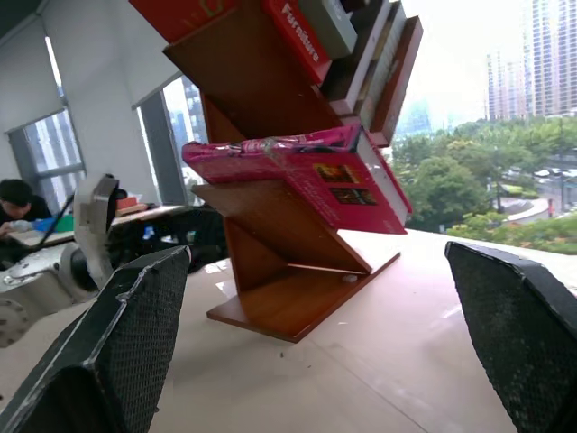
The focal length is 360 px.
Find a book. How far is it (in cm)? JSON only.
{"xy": [334, 166], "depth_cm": 32.4}
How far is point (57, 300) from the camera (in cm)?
35.3
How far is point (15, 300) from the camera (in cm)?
32.5
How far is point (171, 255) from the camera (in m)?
0.09
